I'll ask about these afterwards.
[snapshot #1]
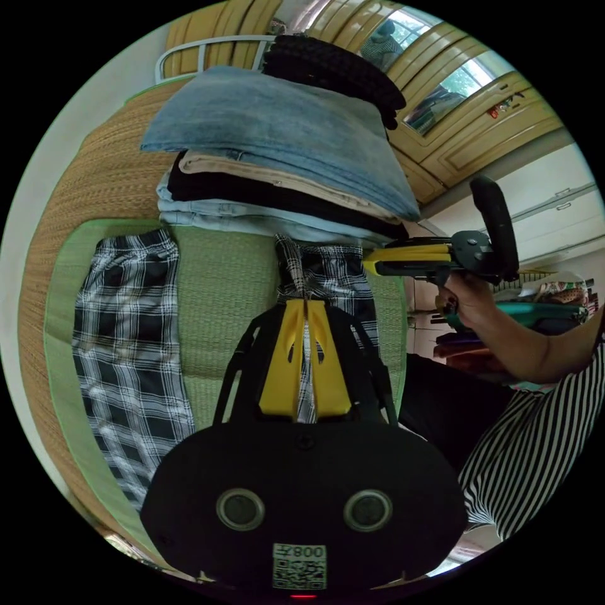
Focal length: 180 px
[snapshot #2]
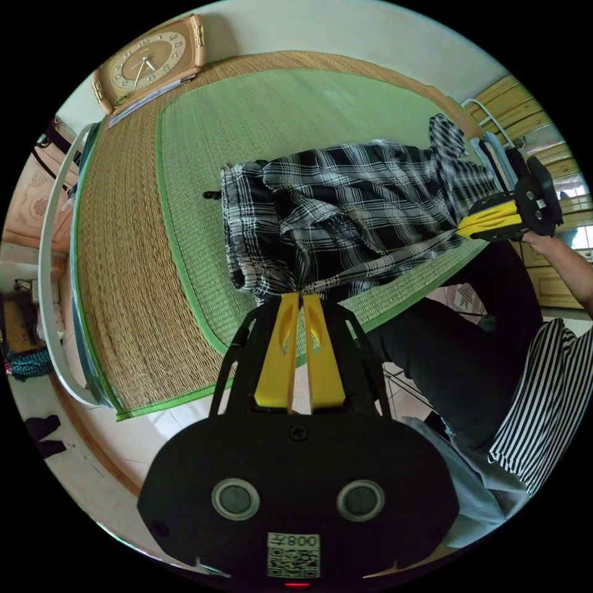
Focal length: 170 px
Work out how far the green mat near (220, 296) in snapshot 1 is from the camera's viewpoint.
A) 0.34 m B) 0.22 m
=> A
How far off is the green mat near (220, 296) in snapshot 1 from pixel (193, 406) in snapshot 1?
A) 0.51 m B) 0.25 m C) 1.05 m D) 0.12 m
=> B
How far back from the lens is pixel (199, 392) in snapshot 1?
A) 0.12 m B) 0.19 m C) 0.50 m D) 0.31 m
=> D
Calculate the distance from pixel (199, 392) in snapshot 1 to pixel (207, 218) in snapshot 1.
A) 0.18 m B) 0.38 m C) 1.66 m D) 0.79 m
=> B
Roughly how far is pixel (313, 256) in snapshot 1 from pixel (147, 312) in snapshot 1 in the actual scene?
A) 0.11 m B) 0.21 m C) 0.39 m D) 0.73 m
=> C
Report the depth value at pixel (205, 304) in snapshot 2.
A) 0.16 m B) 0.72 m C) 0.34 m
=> C
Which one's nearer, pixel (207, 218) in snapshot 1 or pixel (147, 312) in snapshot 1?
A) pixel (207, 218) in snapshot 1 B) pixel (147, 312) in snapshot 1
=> B
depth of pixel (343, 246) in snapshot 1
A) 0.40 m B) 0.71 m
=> A
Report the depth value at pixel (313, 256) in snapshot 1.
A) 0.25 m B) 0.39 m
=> B
